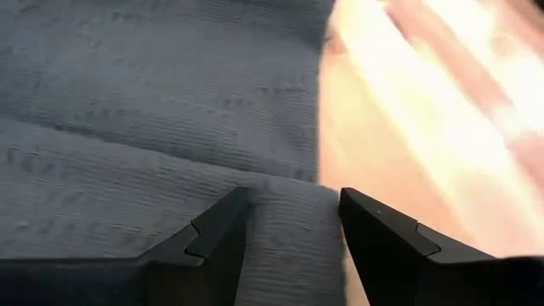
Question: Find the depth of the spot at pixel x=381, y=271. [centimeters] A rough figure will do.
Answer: 8 cm

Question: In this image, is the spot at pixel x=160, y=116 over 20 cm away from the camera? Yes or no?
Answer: no

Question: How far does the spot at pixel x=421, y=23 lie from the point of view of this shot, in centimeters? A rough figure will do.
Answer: 18 cm

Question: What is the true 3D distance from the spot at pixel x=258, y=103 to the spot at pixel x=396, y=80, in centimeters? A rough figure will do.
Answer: 9 cm

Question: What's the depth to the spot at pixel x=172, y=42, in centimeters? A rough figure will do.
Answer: 14 cm

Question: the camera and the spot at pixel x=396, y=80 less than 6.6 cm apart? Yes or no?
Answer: no

